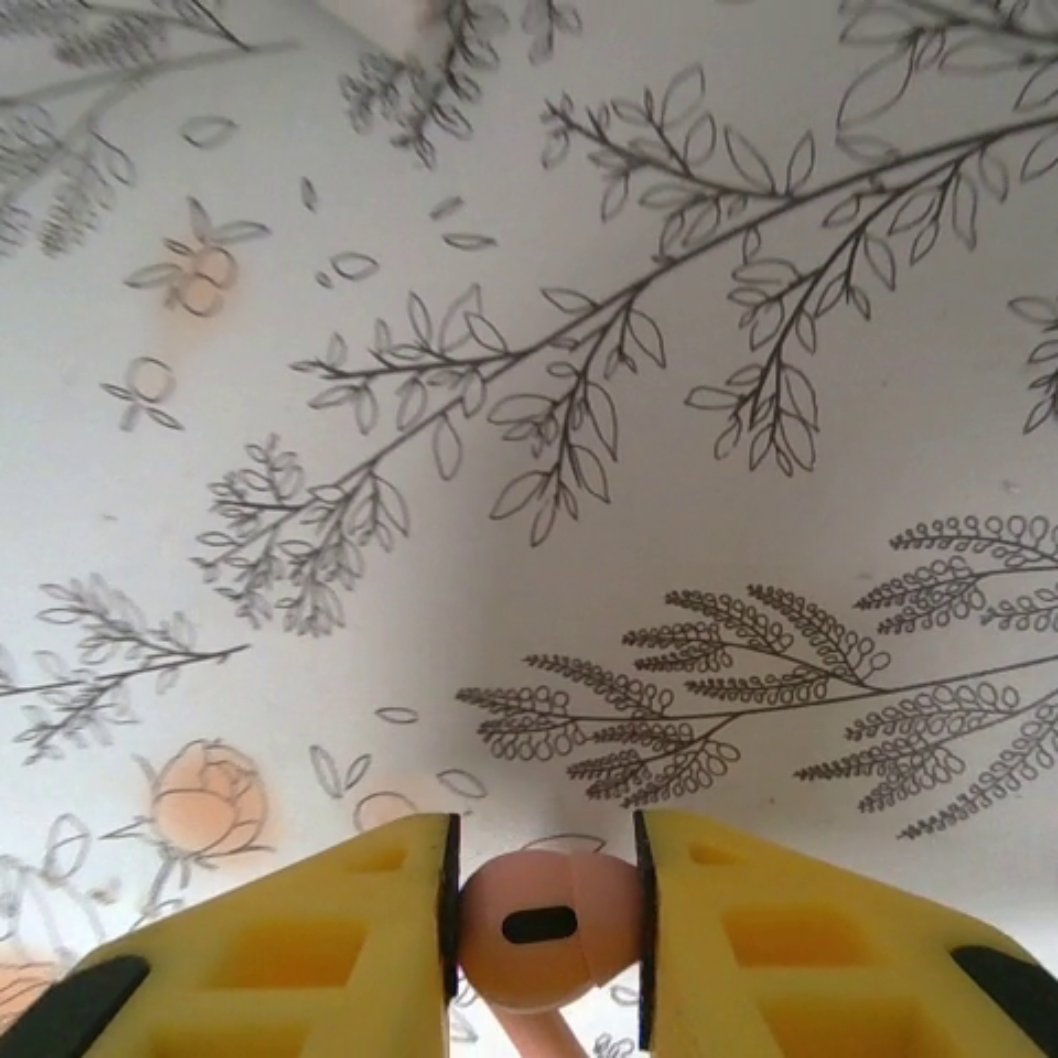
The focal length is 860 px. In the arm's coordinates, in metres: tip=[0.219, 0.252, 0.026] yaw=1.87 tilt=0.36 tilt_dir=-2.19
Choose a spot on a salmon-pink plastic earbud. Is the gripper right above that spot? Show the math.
Salmon-pink plastic earbud: at (552, 920)
Going straight down, the gripper lands at: (546, 856)
Error right in the image: about 0.002 m
Error up in the image: about -0.003 m
Image right, in the arm's axes = (cos(yaw), sin(yaw)) = (cos(1.87), sin(1.87)) = (-0.295, 0.956)
Image up, in the arm's axes = (-sin(yaw), cos(yaw)) = (-0.956, -0.295)
Move = error right * image right + error up * image up = 0.002 * (-0.295, 0.956) + (-0.003) * (-0.956, -0.295) = (0.002, 0.003) m
New position = tip + move = (0.219, 0.252) + (0.002, 0.003) = (0.221, 0.255) m
Length of the move = sqrt(0.002^2 + 0.003^2) = 0.004 m
Lined up (within 0.02 m)? 0.004 < 0.02, so yes
